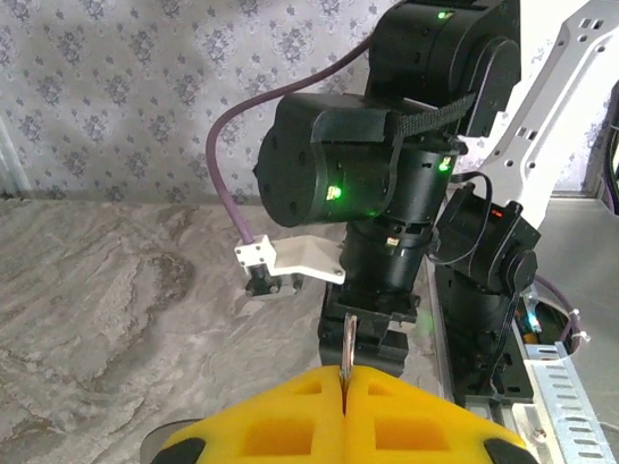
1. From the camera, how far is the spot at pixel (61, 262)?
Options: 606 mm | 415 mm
606 mm
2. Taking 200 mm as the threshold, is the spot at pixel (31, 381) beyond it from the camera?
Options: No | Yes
Yes
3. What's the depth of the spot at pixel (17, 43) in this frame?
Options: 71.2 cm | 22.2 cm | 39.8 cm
71.2 cm
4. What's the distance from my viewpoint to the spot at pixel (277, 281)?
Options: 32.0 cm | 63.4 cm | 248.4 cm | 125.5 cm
32.0 cm
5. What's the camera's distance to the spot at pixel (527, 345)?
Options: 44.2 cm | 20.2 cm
44.2 cm
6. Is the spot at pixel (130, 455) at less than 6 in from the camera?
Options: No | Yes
No
